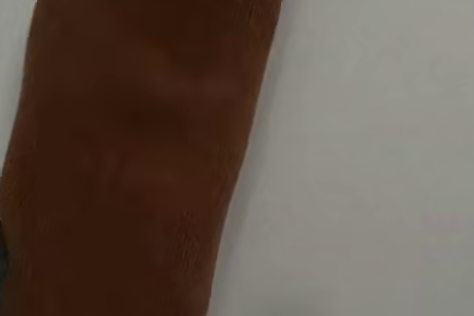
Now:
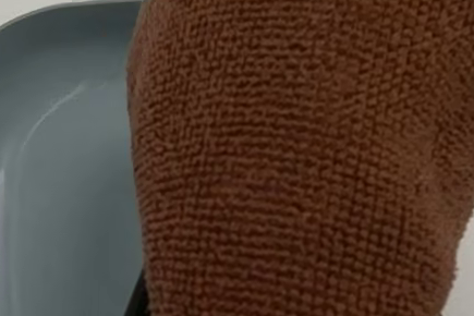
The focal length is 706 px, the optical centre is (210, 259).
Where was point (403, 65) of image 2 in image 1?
moved
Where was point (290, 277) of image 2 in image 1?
moved
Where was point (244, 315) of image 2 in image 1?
moved
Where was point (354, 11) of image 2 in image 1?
moved
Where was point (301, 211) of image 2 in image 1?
moved
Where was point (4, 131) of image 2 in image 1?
out of view
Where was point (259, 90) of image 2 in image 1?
moved
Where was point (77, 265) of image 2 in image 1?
out of view
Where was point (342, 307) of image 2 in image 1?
moved
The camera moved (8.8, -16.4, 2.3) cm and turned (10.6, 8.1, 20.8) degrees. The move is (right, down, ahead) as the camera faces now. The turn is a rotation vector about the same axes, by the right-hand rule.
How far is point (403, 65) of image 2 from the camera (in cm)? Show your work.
In image 1: it moved, so can't triangulate
Depth ≈ 7.7 cm
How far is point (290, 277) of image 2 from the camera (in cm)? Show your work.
In image 1: it moved, so can't triangulate
Depth ≈ 7.3 cm
